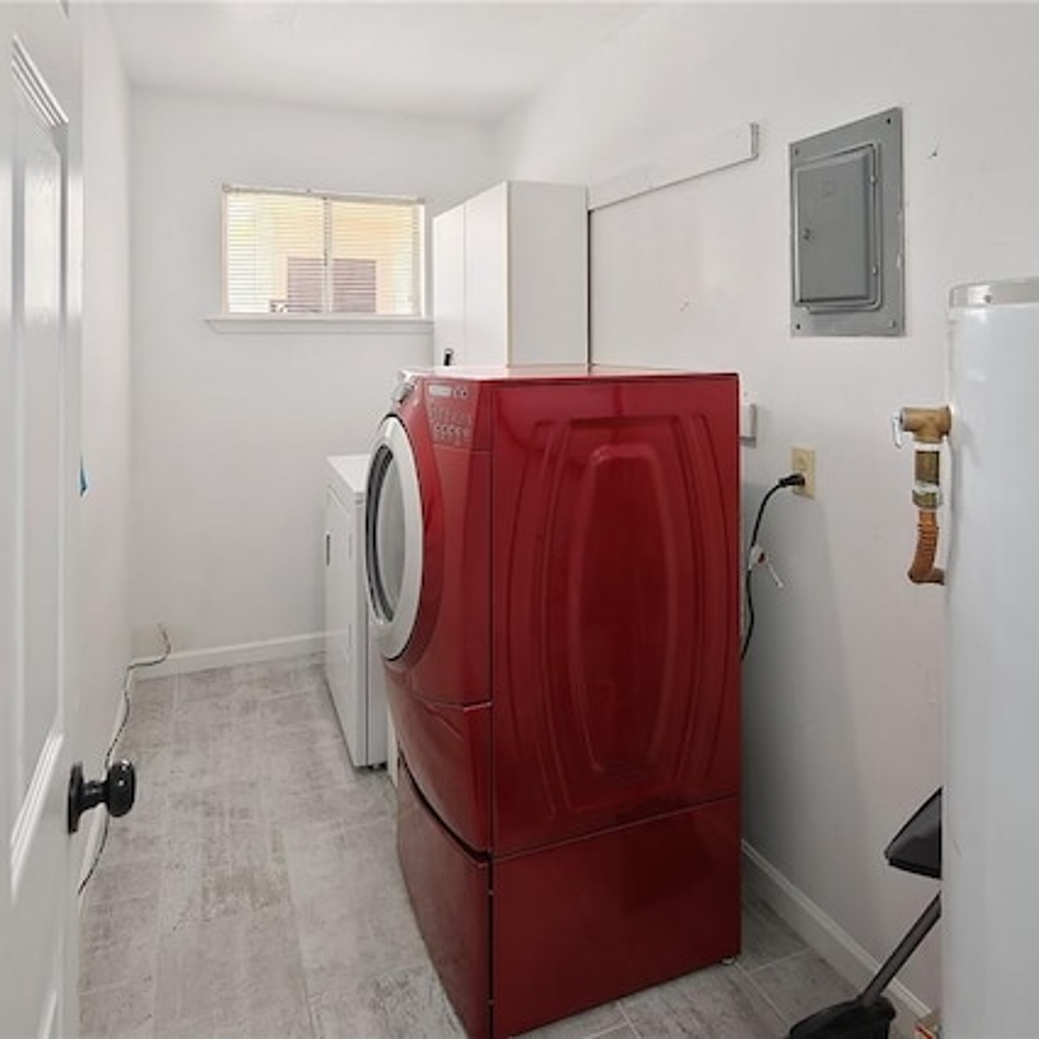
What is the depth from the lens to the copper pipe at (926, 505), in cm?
92.0
